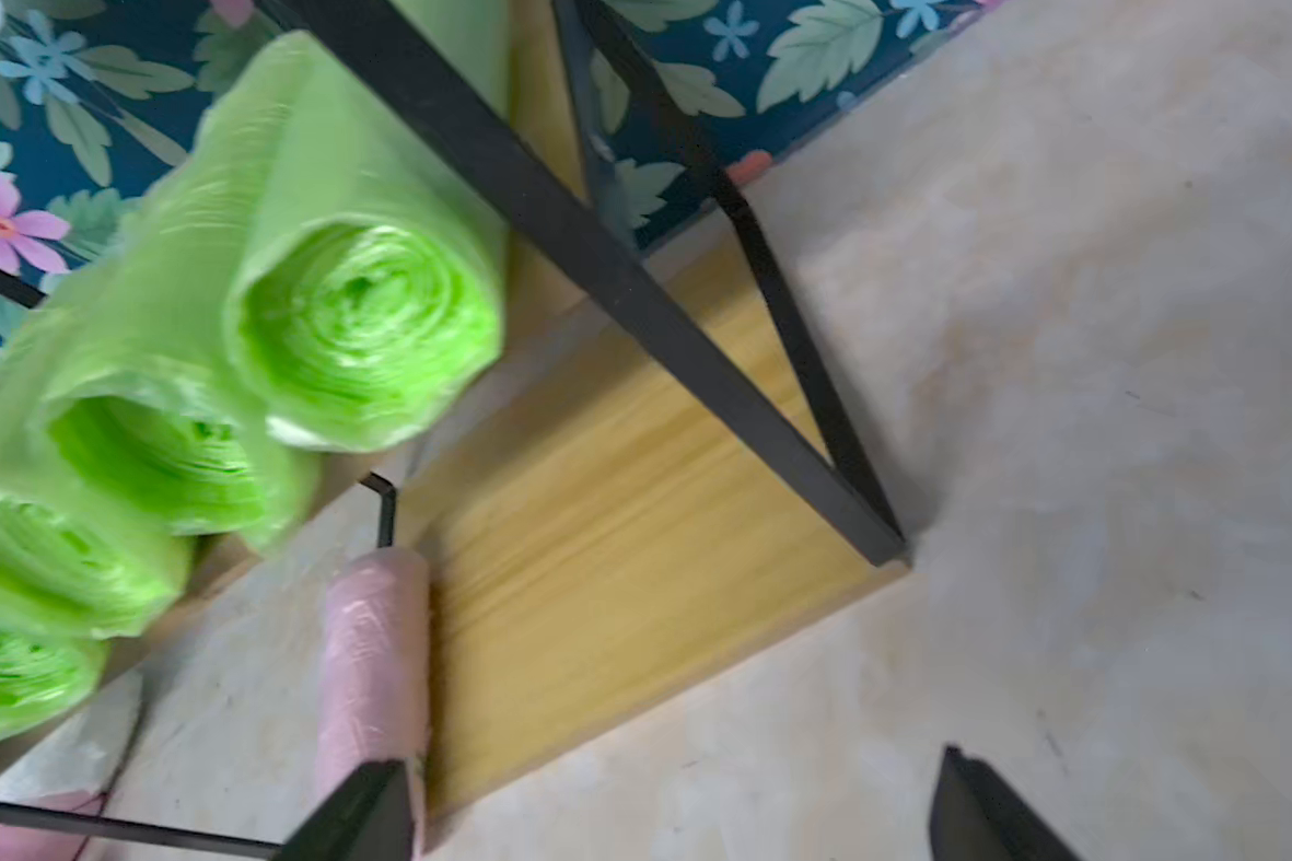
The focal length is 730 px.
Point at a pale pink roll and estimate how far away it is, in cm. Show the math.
Position in the image: (377, 614)
Endpoints: (321, 685), (428, 691)
Span in pixels = sqrt((428 - 321)**2 + (691 - 685)**2) = 107 px
Real span ~ 4.8 cm
Distance = focal length * real span / span in pixels = 730 * 4.8 / 107 = 32.7 cm
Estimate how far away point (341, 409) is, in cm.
14.6
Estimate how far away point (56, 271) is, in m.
0.476
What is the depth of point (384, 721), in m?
0.319
